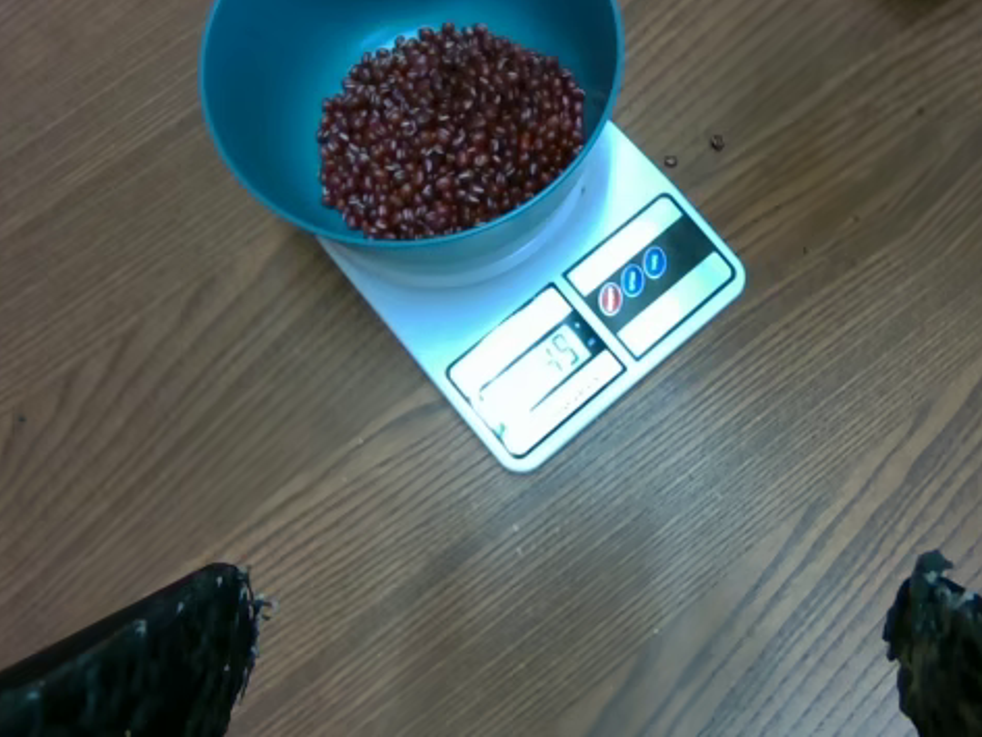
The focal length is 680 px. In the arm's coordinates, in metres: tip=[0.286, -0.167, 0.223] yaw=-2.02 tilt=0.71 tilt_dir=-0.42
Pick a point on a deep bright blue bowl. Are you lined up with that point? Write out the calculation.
Deep bright blue bowl: pixel (285, 42)
Where the gripper would land if lowered vertically: (587, 558)
Offset right in the image ≈ -0.139 m
Offset up in the image ≈ 0.224 m
Image right, in the arm's axes = (cos(yaw), sin(yaw)) = (cos(-2.02), sin(-2.02)) = (-0.434, -0.901)
Image up, in the arm's axes = (-sin(yaw), cos(yaw)) = (0.901, -0.434)
Move = offset right · image right + offset up · image up = -0.139 · (-0.434, -0.901) + 0.224 · (0.901, -0.434) = (0.262, 0.028) m
New position = tip + move = (0.286, -0.167) + (0.262, 0.028) = (0.548, -0.139) m
Length of the move = √(0.262² + 0.028²) = 0.263 m
Lined up (within 0.02 m)? 0.263 ≥ 0.02, so no
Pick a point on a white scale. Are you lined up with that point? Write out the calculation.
White scale: pixel (540, 324)
Where the gripper would land if lowered vertically: (587, 558)
Offset right in the image ≈ -0.024 m
Offset up in the image ≈ 0.109 m
Image right, in the arm's axes = (cos(yaw), sin(yaw)) = (cos(-2.02), sin(-2.02)) = (-0.434, -0.901)
Image up, in the arm's axes = (-sin(yaw), cos(yaw)) = (0.901, -0.434)
Move = offset right · image right + offset up · image up = -0.024 · (-0.434, -0.901) + 0.109 · (0.901, -0.434) = (0.109, -0.026) m
New position = tip + move = (0.286, -0.167) + (0.109, -0.026) = (0.395, -0.193) m
Length of the move = √(0.109² + (-0.026)²) = 0.112 m
Lined up (within 0.02 m)? 0.112 ≥ 0.02, so no
